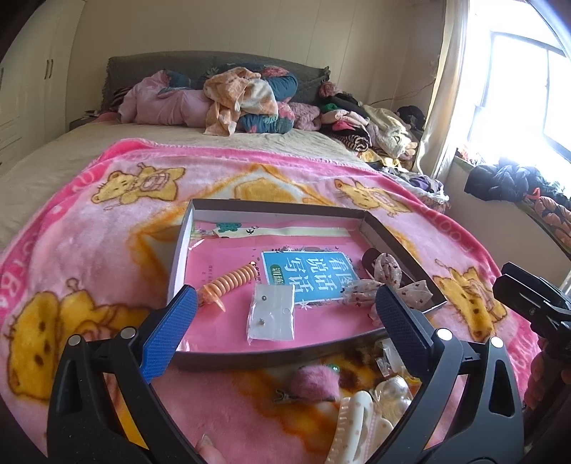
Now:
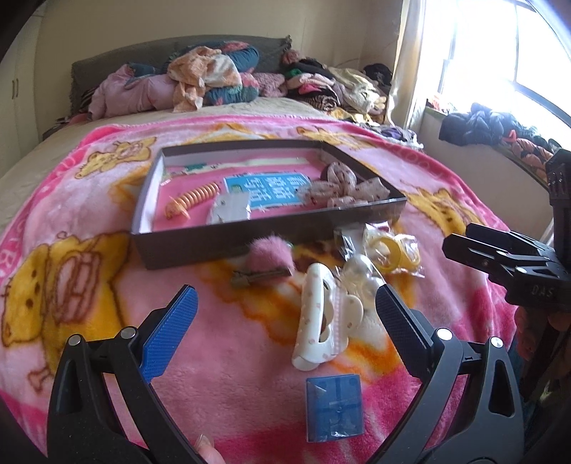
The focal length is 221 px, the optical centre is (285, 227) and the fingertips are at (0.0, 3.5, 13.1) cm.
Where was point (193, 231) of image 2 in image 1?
[238, 355]
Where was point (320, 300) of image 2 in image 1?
[359, 427]
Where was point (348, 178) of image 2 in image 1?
[394, 275]
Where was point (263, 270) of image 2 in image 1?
[309, 398]
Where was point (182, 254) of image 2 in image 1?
[222, 367]
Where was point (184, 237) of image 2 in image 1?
[228, 358]
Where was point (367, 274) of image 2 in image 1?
[401, 397]
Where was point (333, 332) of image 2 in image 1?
[364, 451]
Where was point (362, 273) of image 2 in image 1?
[396, 396]
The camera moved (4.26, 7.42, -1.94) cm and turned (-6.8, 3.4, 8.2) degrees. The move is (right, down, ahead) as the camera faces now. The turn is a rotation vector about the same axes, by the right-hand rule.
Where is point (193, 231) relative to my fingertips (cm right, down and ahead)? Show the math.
Match in image 1: (238, 355)
Lens distortion: too large to triangulate
Estimated depth ≈ 15.8 cm
Right of the camera ≈ -7.0 cm
Down from the camera ≈ 0.3 cm
From the fingertips = (right, down, depth) - fingertips = (-7.0, 0.3, 15.8) - (0.0, 3.5, 13.1) = (-7.0, -3.2, 2.7) cm
Would closing now pinch that exact spot? no
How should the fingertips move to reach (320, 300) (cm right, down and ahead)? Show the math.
Match in image 1: (359, 427)
Lens distortion: too large to triangulate
Estimated depth ≈ 14.1 cm
Right of the camera ≈ 2.4 cm
Down from the camera ≈ 4.9 cm
From the fingertips = (right, down, depth) - fingertips = (2.4, 4.9, 14.1) - (0.0, 3.5, 13.1) = (2.4, 1.4, 1.0) cm
Would closing now pinch that exact spot? maybe
